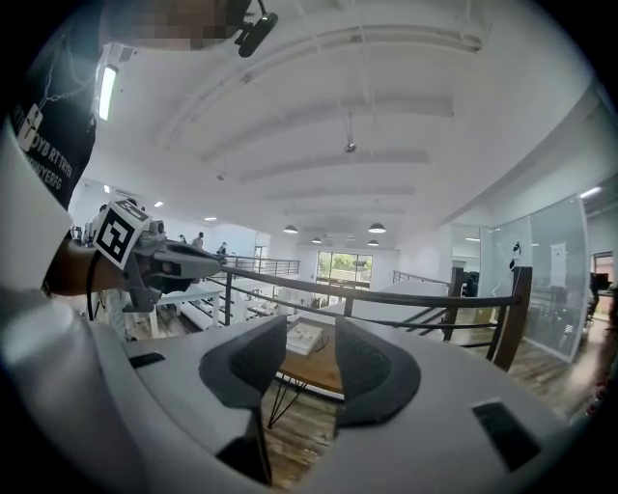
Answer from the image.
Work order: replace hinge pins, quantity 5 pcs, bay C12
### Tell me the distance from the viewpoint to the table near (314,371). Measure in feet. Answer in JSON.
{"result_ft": 1.8}

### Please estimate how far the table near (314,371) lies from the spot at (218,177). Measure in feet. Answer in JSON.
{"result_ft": 13.8}

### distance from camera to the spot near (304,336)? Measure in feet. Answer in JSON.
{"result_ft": 2.6}

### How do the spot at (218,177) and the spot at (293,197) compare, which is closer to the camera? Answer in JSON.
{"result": "spot at (218,177)"}

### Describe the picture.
A fisheye view past a gripper's dark jaws shows a bright, white-ceilinged indoor space with a railing, a small table, hanging lamps and a person holding a device with a square black-and-white marker.

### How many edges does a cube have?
12 edges

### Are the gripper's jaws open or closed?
The jaws are open, with a gap between them.

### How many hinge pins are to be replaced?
5 pcs

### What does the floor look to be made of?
Wood planks

